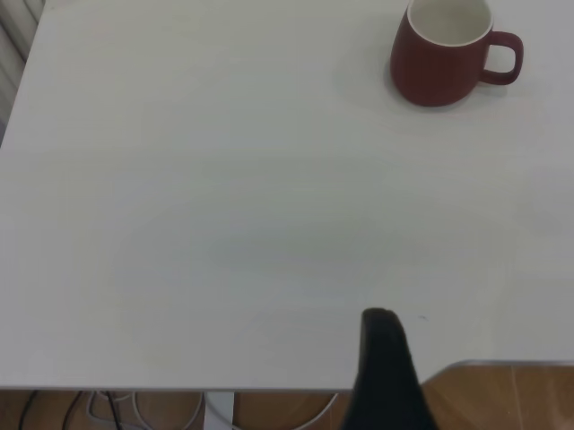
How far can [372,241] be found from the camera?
51.6 cm

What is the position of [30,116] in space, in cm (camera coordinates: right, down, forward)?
(-28.2, -11.4, 59.7)

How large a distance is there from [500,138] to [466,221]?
0.103 metres

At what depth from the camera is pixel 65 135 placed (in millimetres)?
583

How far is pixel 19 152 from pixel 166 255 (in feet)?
0.669

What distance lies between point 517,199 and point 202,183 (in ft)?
1.006

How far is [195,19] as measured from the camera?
0.645 meters

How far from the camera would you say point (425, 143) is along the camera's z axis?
559 millimetres

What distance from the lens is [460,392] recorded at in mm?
1294

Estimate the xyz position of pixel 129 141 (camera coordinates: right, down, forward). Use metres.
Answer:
(-0.171, -0.083, 0.576)

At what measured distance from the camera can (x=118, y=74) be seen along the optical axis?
0.616 metres

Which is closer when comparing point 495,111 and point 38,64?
point 495,111

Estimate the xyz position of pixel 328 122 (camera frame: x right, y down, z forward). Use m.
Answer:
(0.037, -0.104, 0.575)

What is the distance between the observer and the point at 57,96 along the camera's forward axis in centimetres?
60.7

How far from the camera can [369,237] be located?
51.8cm

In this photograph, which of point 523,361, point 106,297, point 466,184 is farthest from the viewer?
point 466,184

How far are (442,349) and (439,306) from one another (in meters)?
0.038

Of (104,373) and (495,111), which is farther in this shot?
(495,111)

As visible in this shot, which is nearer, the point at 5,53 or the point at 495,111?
the point at 495,111

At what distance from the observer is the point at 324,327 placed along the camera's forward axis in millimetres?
483

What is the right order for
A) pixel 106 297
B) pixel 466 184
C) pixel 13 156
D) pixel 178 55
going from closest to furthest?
1. pixel 106 297
2. pixel 466 184
3. pixel 13 156
4. pixel 178 55

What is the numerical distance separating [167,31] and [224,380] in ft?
1.324

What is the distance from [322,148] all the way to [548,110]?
0.769 feet
